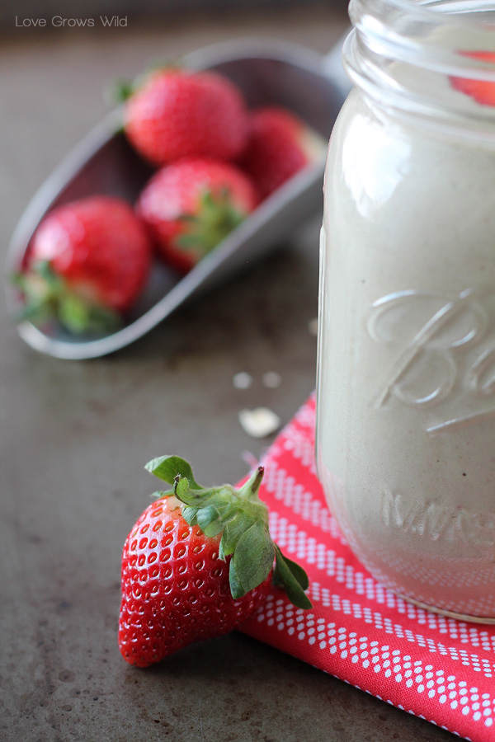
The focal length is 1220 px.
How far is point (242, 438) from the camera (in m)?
0.325
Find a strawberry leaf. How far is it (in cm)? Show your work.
Position in the image: (253, 556)
Opposite edges: (244, 594), (260, 521)
Size in pixels = sqrt((260 - 244)^2 + (594 - 521)^2) = 75 px
Actual size: about 1.5 cm
Distance = focal length * actual size / size in pixels = 1220 * 1.5 / 75 = 24.4 cm
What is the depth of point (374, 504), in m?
0.249
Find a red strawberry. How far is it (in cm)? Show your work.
Position in the image: (196, 565)
Opposite edges: (127, 660), (262, 469)
Size in pixels = sqrt((262 - 127)^2 + (660 - 469)^2) = 234 px
Actual size: about 4.7 cm
Distance = focal length * actual size / size in pixels = 1220 * 4.7 / 234 = 24.5 cm
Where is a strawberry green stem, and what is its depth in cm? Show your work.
Position in the image: (234, 528)
Opposite edges: (163, 456), (310, 606)
Size in pixels = sqrt((310 - 163)^2 + (606 - 456)^2) = 210 px
Actual size: about 4.2 cm
Distance = focal length * actual size / size in pixels = 1220 * 4.2 / 210 = 24.4 cm
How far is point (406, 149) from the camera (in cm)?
21.6
